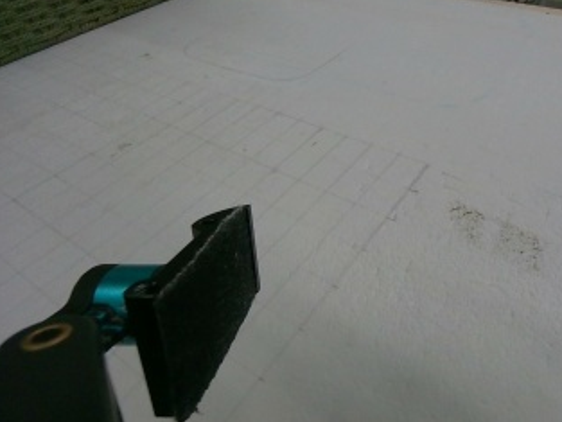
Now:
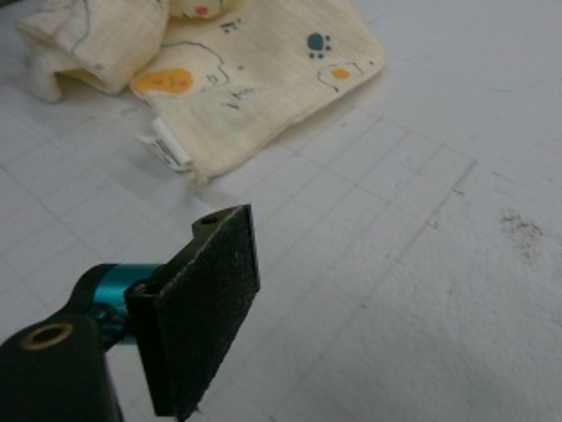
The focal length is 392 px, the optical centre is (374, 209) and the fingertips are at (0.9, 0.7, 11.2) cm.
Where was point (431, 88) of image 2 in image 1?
[389, 109]
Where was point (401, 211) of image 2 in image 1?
[365, 209]
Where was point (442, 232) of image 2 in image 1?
[400, 223]
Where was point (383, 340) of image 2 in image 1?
[352, 312]
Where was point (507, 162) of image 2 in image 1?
[454, 163]
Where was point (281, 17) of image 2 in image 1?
[250, 56]
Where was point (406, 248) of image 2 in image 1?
[370, 238]
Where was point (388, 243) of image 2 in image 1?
[354, 235]
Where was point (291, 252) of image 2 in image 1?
[272, 248]
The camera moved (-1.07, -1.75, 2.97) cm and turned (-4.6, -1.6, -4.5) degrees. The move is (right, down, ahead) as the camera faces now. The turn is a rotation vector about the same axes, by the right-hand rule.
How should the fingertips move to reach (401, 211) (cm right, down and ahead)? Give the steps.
In image 1: (365, 209)
Lens distortion: small
With the camera's turn undone = (365, 209) rotated by (4.6, 1.6, 4.5) degrees = (377, 177)
Parallax in y = 177 − 211 = -34 px
Pixels from centre = 177 − 209 = -32 px
Depth = (focal length × move down − pixels from centre × move ahead) / parallax = (392 × (-1.75) − (-32) × 2.97) / (-34) = (-686 − (-95.04)) / (-34) = -590.96 / (-34) = 17.4 cm
Right of the camera = (x − centre x) × depth / focal length = (401 − 374) × 17.4 / 392 = 1.2 cm
Down from the camera = (y − centre y) × depth / focal length = (211 − 209) × 17.4 / 392 = 0.1 cm
From the fingertips = (right, down, depth) − fingertips = (1.2, 0.1, 17.4) − (0.9, 0.7, 11.2) = (0.3, -0.6, 6.2) cm
Between the fingers? no
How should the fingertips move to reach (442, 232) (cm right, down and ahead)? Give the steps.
In image 1: (400, 223)
Lens distortion: small
With the camera's turn undone = (400, 223) rotated by (4.6, 1.6, 4.5) degrees = (411, 194)
Parallax in y = 194 − 232 = -38 px
Pixels from centre = 194 − 209 = -15 px
Depth = (focal length × move down − pixels from centre × move ahead) / parallax = (392 × (-1.75) − (-15) × 2.97) / (-38) = (-686 − (-44.55)) / (-38) = -641.45 / (-38) = 16.9 cm
Right of the camera = (x − centre x) × depth / focal length = (442 − 374) × 16.9 / 392 = 2.9 cm
Down from the camera = (y − centre y) × depth / focal length = (232 − 209) × 16.9 / 392 = 1.0 cm
From the fingertips = (right, down, depth) − fingertips = (2.9, 1.0, 16.9) − (0.9, 0.7, 11.2) = (2.0, 0.3, 5.7) cm
Between the fingers? no
